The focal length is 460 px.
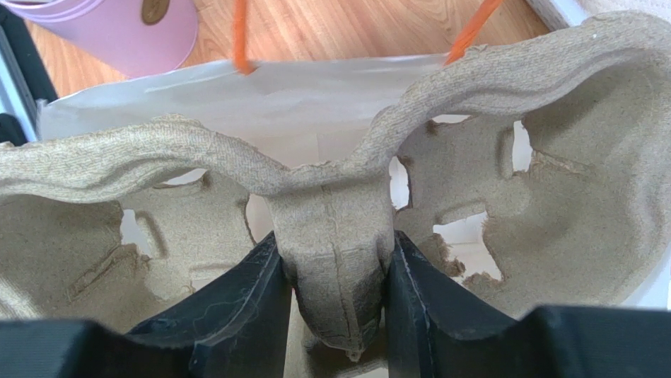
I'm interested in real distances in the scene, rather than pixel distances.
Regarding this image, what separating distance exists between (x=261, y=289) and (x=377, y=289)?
0.040 meters

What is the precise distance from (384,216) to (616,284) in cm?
8.9

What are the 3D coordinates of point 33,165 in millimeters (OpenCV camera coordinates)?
(-74, -6, 111)

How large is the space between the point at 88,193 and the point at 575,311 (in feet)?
0.385

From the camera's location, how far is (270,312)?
0.344 ft

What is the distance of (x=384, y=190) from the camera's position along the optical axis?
11.6cm

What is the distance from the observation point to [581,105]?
13.9cm

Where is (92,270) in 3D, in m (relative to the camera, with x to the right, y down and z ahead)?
(-0.081, 0.027, 0.151)

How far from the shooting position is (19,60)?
48.1cm

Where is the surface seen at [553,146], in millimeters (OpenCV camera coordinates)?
(74, -15, 154)

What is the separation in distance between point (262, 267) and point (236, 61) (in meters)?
0.378

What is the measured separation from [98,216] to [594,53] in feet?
0.490

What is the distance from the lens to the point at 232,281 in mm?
97

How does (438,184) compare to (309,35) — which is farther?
(309,35)

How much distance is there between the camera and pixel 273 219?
11.6 centimetres

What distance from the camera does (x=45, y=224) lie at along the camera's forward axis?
136 mm

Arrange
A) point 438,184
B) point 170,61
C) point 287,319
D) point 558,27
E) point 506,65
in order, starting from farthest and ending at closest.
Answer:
1. point 170,61
2. point 558,27
3. point 438,184
4. point 287,319
5. point 506,65

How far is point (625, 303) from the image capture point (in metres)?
0.151

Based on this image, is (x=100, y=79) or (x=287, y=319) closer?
(x=287, y=319)

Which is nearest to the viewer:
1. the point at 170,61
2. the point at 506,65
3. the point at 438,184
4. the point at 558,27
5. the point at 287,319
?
the point at 506,65

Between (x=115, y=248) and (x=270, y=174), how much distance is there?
0.264 ft

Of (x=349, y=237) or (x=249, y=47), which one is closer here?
(x=349, y=237)

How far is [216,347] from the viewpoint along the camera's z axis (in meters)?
0.062
